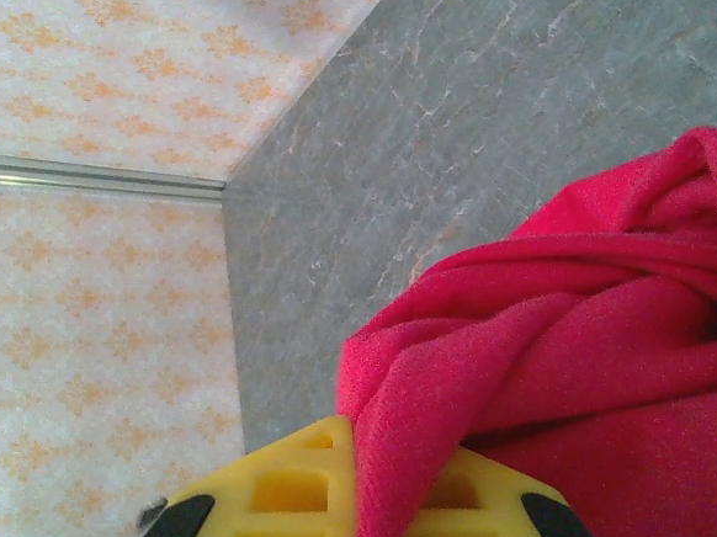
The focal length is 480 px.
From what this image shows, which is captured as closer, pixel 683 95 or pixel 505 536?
pixel 505 536

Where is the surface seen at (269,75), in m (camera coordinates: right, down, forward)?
(-0.113, -0.245, 0.606)

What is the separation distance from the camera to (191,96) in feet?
2.056

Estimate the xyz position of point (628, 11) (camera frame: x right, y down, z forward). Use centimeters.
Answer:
(15.5, -14.7, 26.8)

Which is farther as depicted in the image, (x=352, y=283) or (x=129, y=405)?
(x=129, y=405)

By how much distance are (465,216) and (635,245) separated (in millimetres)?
268

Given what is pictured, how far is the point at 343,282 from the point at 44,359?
1.532 ft

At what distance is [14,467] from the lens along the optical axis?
627 millimetres

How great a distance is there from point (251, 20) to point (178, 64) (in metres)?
0.114

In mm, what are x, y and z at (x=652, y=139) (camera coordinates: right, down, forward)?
(161, -71, 258)

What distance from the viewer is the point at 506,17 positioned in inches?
13.33

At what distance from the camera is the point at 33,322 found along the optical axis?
0.682 metres

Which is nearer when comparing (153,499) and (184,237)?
(153,499)

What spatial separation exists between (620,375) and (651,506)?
23 mm

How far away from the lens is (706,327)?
0.342 ft

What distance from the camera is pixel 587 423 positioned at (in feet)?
0.298

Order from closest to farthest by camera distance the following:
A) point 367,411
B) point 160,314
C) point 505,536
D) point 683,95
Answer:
point 505,536 → point 367,411 → point 683,95 → point 160,314

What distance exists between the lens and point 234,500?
2.49 inches

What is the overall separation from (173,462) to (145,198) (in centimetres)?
42.7

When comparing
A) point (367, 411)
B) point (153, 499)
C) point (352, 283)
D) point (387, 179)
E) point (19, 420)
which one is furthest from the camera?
point (153, 499)

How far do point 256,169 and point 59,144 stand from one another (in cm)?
28.1

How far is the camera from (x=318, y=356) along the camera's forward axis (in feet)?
1.827

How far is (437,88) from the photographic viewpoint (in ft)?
1.303
